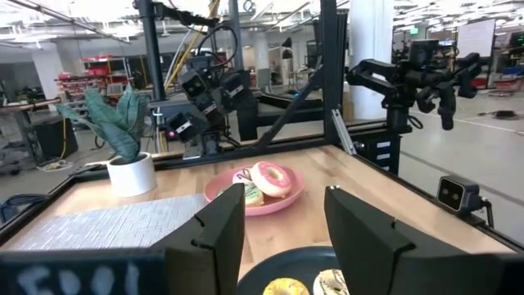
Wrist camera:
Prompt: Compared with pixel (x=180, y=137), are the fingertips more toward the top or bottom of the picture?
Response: bottom

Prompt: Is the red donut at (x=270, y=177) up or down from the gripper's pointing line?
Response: down

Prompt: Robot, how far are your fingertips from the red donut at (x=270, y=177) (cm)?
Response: 40.2 cm

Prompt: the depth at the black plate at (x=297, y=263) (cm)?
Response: 32.7 cm

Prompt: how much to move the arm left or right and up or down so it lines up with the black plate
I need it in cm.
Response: 3.1 cm to the right, 18.7 cm down

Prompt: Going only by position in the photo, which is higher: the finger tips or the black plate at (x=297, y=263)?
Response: the finger tips

